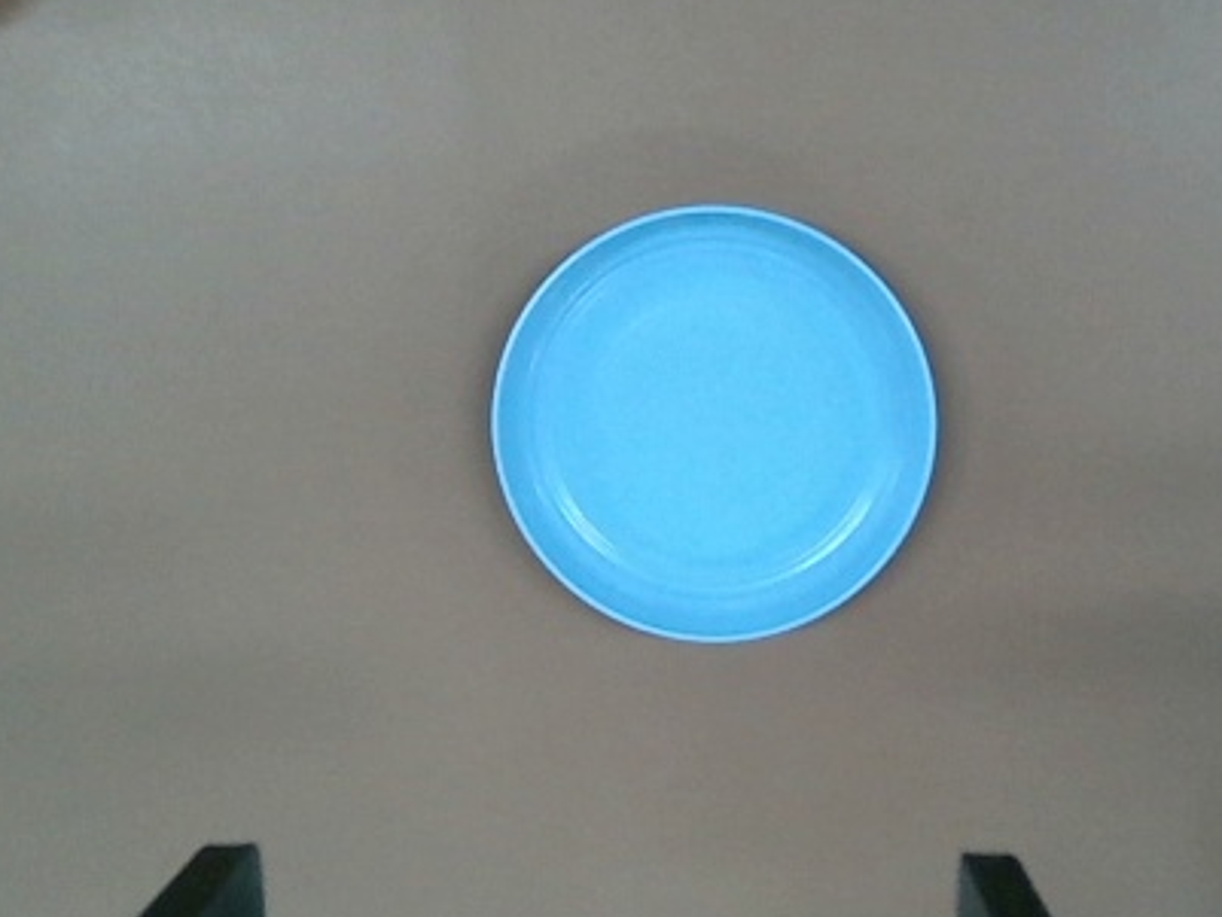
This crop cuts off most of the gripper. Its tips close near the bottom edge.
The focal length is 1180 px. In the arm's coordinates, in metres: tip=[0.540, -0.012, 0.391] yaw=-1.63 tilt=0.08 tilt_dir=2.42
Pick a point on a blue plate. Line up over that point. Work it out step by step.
Blue plate: at (714, 418)
Spot straight below the gripper: (706, 435)
Error right in the image ≈ 0.005 m
Error up in the image ≈ 0.007 m
Image right, in the arm's axes = (cos(yaw), sin(yaw)) = (cos(-1.63), sin(-1.63)) = (-0.059, -0.998)
Image up, in the arm's axes = (-sin(yaw), cos(yaw)) = (0.998, -0.059)
Move = error right * image right + error up * image up = 0.005 * (-0.059, -0.998) + 0.007 * (0.998, -0.059) = (0.007, -0.005) m
New position = tip + move = (0.540, -0.012) + (0.007, -0.005) = (0.547, -0.017) m
Distance to move = sqrt(0.007^2 + (-0.005)^2) = 0.009 m
Already lined up (within 0.02 m)? 0.009 < 0.02, so yes
